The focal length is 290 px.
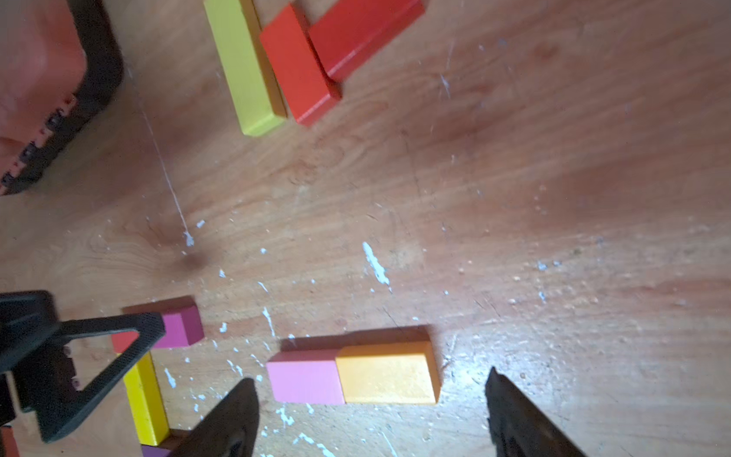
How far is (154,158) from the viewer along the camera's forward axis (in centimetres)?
27.2

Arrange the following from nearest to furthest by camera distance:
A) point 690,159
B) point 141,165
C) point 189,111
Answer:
point 690,159 < point 189,111 < point 141,165

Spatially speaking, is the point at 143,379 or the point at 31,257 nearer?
the point at 143,379

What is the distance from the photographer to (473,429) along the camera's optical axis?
0.173m

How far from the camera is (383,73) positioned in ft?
0.567

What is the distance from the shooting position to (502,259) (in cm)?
15.5

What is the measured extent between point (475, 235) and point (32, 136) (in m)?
0.414

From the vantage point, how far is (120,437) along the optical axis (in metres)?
0.359

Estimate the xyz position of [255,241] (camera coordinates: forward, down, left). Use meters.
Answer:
(0.230, 0.009, 0.085)

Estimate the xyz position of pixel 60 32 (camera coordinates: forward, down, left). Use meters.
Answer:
(0.236, -0.143, 0.239)

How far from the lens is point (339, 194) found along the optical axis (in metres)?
0.194

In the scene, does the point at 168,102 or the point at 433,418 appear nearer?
the point at 433,418

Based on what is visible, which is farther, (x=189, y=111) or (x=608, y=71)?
(x=189, y=111)

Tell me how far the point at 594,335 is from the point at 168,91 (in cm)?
34.0

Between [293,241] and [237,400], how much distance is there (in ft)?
0.447

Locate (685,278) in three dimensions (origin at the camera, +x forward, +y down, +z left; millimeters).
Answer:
(124, 20, -141)

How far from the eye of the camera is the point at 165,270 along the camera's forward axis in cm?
28.4

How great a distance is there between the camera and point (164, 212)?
0.902 ft

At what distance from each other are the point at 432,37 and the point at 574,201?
0.109 m

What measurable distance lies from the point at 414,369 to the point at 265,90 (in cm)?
18.6

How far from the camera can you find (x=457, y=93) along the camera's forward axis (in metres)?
0.156

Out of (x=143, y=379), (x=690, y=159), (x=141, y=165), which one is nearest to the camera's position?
(x=690, y=159)

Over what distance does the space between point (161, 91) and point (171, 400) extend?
280mm
